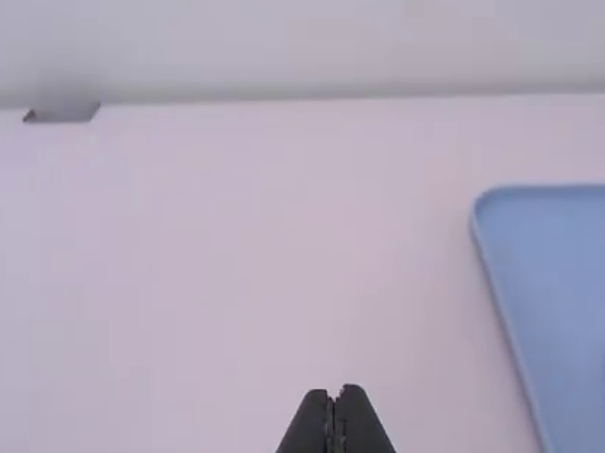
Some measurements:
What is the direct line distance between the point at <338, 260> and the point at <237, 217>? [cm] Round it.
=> 8 centimetres
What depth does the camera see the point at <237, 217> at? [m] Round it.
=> 0.41 metres
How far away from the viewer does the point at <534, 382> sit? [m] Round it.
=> 0.29 metres
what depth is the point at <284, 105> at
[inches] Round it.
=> 21 inches
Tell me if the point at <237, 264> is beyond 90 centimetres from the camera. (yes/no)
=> no
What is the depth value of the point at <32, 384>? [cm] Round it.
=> 31 centimetres
